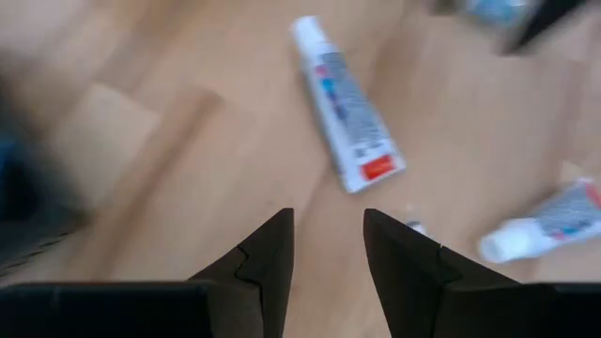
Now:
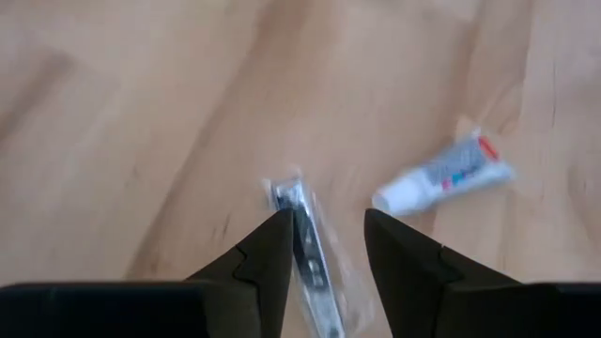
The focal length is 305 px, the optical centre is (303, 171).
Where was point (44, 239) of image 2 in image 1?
[201, 254]
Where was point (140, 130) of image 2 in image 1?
[275, 162]
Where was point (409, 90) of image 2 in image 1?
[514, 132]
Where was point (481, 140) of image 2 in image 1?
[588, 188]
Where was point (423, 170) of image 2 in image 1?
[533, 215]
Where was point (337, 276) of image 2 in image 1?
hidden
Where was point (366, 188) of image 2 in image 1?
[471, 227]
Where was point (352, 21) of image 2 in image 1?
[460, 62]
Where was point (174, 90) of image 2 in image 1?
[303, 126]
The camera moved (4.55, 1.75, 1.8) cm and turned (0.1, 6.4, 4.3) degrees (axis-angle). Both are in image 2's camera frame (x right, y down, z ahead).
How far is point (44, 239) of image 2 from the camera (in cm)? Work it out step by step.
Match in image 1: (201, 254)
Lens distortion: small
With the camera's turn undone = (201, 254) rotated by (-0.1, -6.4, -4.3) degrees = (168, 267)
Parallax in x = 168 - 44 = 124 px
Pixels from centre = 168 - 303 = -135 px
Depth = (focal length · move right - pixels from centre · move ahead) / parallax = (305 · 4.55 - (-135) · 1.8) / 124 = (1387.75 - (-243)) / 124 = 1630.75 / 124 = 13.2 cm
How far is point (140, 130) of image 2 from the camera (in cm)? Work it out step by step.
Match in image 1: (275, 162)
Lens distortion: small
With the camera's turn undone = (275, 162) rotated by (-0.1, -6.4, -4.3) degrees = (240, 166)
Parallax in x = 240 - 140 = 100 px
Pixels from centre = 240 - 303 = -63 px
Depth = (focal length · move right - pixels from centre · move ahead) / parallax = (305 · 4.55 - (-63) · 1.8) / 100 = (1387.75 - (-113.4)) / 100 = 1501.15 / 100 = 15.0 cm
